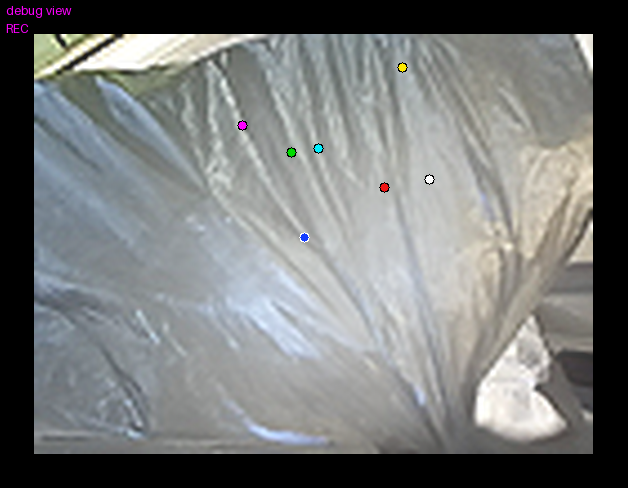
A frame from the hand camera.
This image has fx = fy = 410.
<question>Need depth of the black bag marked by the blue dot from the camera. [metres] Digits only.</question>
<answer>0.131</answer>
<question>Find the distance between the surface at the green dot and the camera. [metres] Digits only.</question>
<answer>0.139</answer>
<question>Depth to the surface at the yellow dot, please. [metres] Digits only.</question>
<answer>0.136</answer>
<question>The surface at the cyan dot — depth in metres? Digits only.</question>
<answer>0.137</answer>
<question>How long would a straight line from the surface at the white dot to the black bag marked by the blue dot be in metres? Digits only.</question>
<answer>0.044</answer>
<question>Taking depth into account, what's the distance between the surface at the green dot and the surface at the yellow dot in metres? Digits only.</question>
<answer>0.048</answer>
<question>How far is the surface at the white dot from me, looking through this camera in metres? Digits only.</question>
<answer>0.128</answer>
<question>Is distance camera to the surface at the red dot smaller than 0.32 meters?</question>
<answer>Yes</answer>
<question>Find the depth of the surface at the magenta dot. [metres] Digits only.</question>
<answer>0.145</answer>
